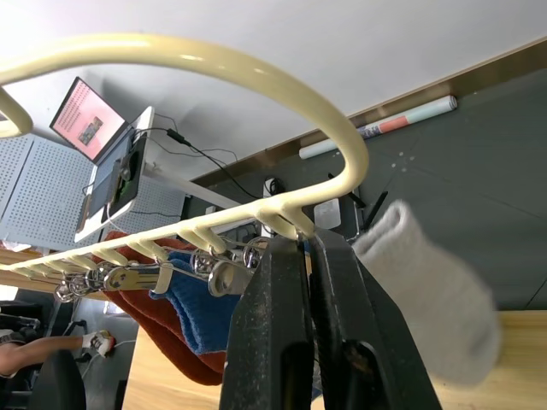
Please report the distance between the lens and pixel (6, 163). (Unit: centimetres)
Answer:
about 135.1 centimetres
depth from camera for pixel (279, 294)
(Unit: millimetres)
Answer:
about 66 millimetres
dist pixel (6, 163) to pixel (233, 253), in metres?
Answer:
about 1.662 metres
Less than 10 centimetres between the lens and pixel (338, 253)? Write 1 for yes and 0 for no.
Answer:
1
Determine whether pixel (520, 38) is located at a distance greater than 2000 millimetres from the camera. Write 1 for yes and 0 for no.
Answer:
0
